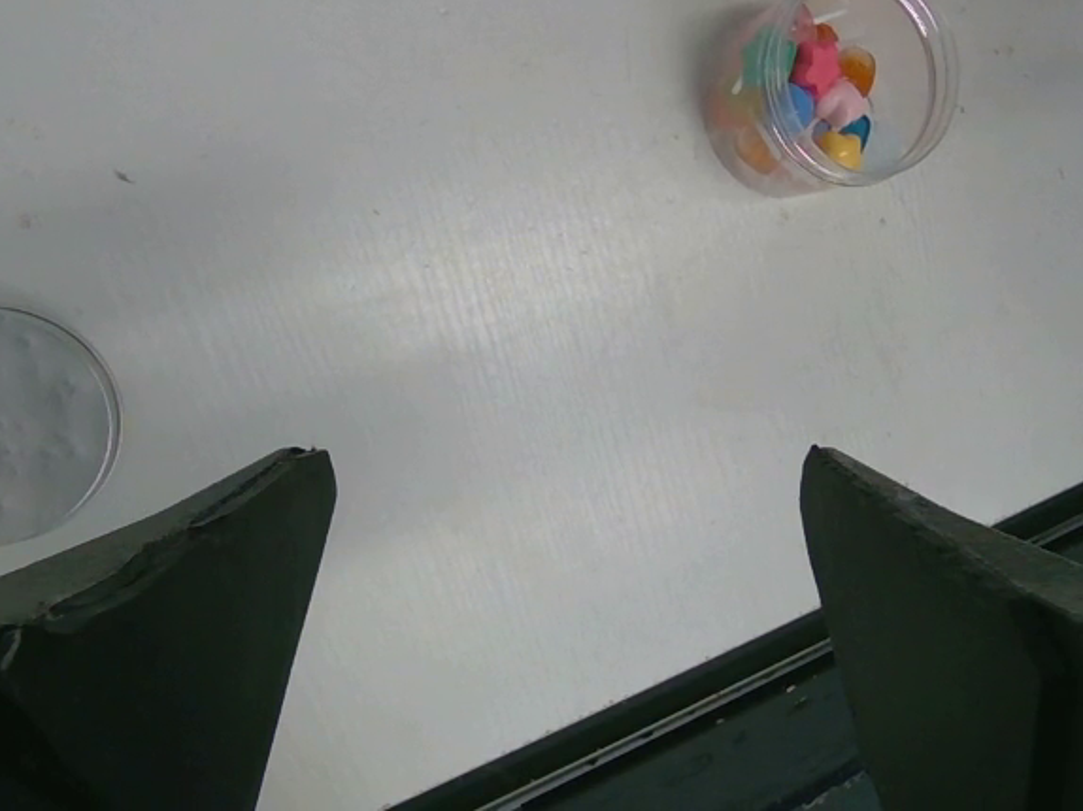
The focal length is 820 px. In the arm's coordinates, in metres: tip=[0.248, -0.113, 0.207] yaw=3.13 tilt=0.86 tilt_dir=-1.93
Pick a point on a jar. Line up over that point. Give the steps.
Jar: at (861, 4)
Going straight down, the gripper lands at: (394, 373)
Offset right in the image ≈ 0.188 m
Offset up in the image ≈ 0.153 m
Image right, in the arm's axes = (cos(yaw), sin(yaw)) = (cos(3.13), sin(3.13)) = (-1.000, 0.012)
Image up, in the arm's axes = (-sin(yaw), cos(yaw)) = (-0.012, -1.000)
Move = offset right × image right + offset up × image up = 0.188 × (-1.000, 0.012) + 0.153 × (-0.012, -1.000) = (-0.190, -0.151) m
Goal = tip + move = (0.248, -0.113) + (-0.190, -0.151) = (0.058, -0.264) m
Distance to move = √((-0.190)² + (-0.151)²) = 0.243 m
Lined up before the move (within 0.02 m)? 0.243 ≥ 0.02, so no
